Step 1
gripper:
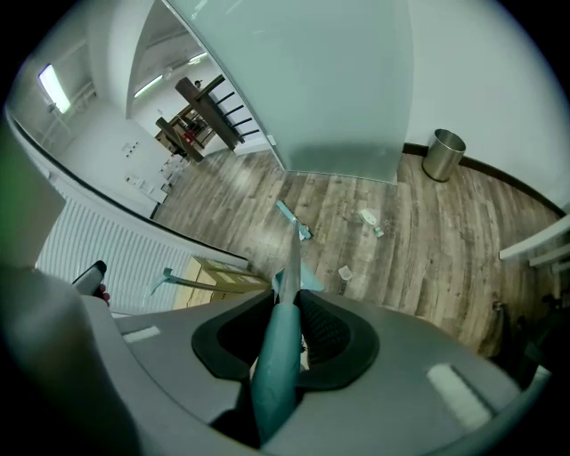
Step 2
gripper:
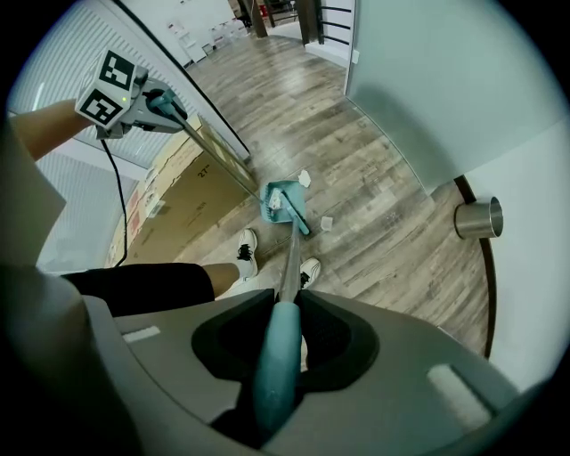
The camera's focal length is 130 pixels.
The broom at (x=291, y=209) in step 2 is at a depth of 69cm.
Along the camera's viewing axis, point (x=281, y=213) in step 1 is 103cm out.
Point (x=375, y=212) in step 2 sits 66cm from the camera.
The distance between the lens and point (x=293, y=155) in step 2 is 78cm.
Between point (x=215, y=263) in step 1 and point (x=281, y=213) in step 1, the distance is 59cm.
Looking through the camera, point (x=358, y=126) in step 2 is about 71cm away.
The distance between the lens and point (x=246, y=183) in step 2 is 69cm.
